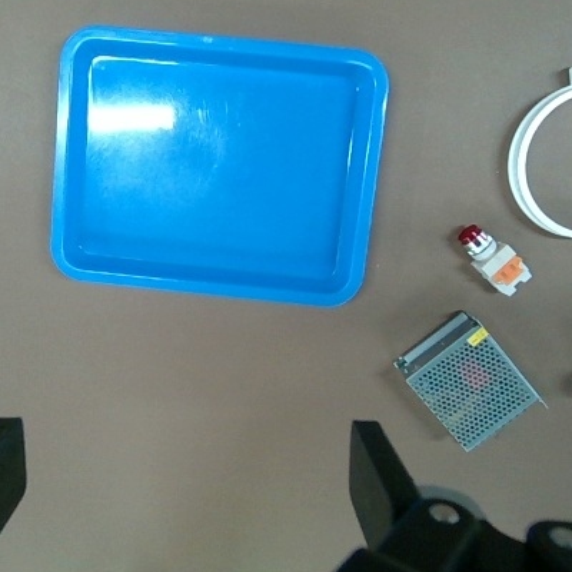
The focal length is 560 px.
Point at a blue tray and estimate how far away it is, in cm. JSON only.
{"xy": [219, 158], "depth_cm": 59.6}
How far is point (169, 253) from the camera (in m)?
0.613
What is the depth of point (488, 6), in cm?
56.4
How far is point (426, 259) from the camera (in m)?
0.604
